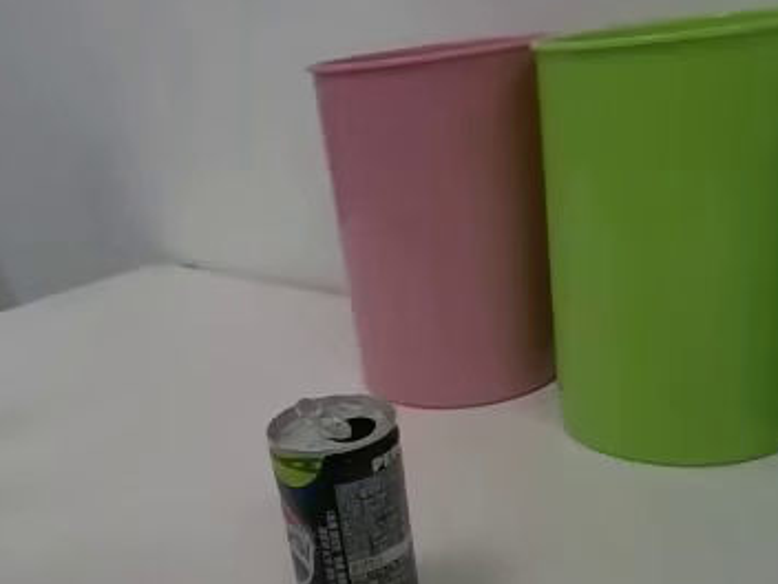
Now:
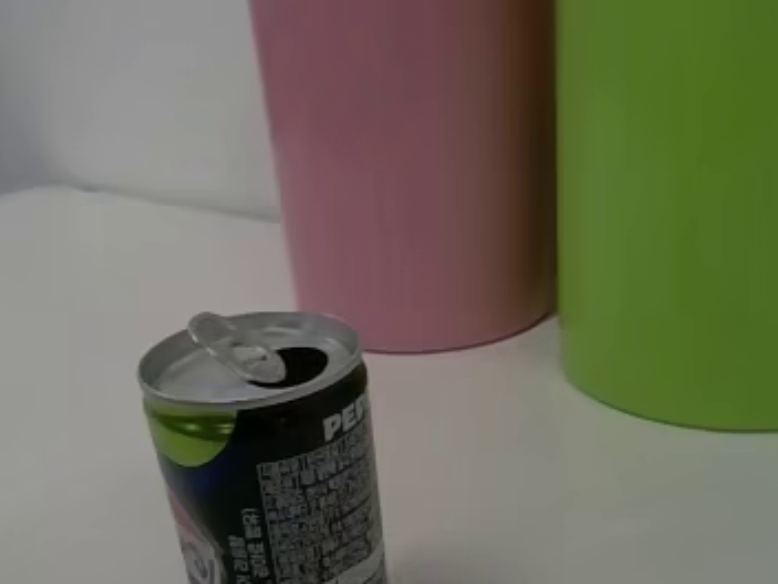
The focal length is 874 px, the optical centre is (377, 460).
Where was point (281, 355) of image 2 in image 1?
[349, 422]
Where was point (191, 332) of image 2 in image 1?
[296, 409]
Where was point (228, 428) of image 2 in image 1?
[319, 465]
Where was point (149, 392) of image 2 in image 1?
[272, 444]
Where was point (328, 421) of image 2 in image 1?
[375, 461]
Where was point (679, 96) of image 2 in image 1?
[622, 234]
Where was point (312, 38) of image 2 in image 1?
[373, 183]
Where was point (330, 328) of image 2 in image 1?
[377, 405]
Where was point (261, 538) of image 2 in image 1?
[337, 528]
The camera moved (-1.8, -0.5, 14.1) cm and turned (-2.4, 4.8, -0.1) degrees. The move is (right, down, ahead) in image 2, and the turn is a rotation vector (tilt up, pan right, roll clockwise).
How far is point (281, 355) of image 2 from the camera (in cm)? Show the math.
Match in image 1: (349, 422)
Lens distortion: small
Corrected for the turn = (349, 422) rotated by (2.4, -4.8, 0.1) degrees = (275, 385)
Disparity in y = 385 - 355 = 30 px
Pixels from centre = 385 - 460 = -75 px
Depth = (focal length * move down - pixels from centre * move ahead) / disparity = (874 * (-0.5) - (-75) * 14.1) / 30 = (-437 - (-1057.5)) / 30 = 620.5 / 30 = 20.7 cm
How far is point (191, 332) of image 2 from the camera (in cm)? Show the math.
Match in image 1: (296, 409)
Lens distortion: small
Corrected for the turn = (296, 409) rotated by (2.4, -4.8, 0.1) degrees = (221, 371)
Disparity in y = 371 - 332 = 39 px
Pixels from centre = 371 - 460 = -89 px
Depth = (focal length * move down - pixels from centre * move ahead) / disparity = (874 * (-0.5) - (-89) * 14.1) / 39 = (-437 - (-1254.9)) / 39 = 817.9 / 39 = 21.0 cm
